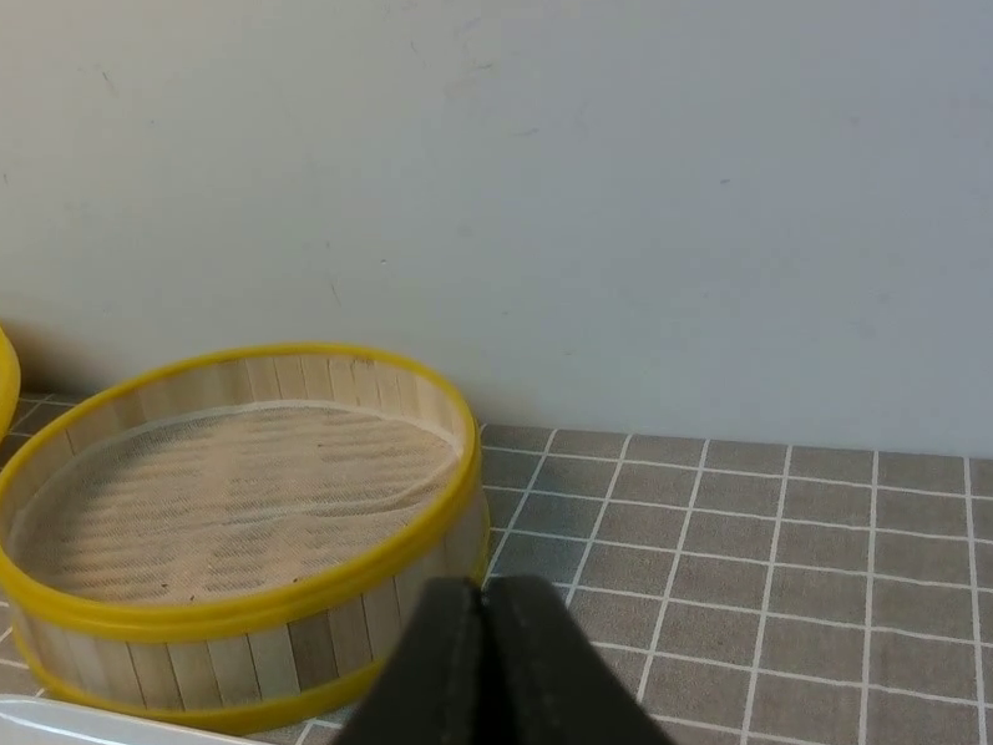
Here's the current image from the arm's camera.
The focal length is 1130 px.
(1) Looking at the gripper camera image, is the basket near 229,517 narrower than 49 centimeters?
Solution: Yes.
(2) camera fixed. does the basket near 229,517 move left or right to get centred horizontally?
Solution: Right.
